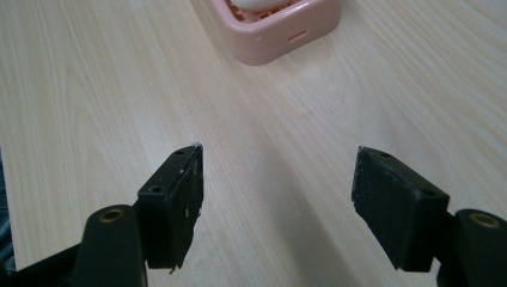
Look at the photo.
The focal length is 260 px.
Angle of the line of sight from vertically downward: 20 deg
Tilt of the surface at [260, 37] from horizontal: 85 deg
